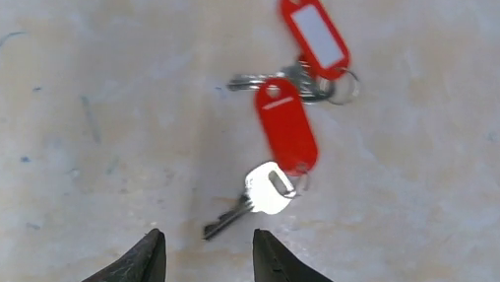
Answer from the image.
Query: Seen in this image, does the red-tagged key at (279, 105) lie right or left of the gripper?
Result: right
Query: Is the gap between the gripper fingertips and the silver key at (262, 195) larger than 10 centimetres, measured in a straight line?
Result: No.
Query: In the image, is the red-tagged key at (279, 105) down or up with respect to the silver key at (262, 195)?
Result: up
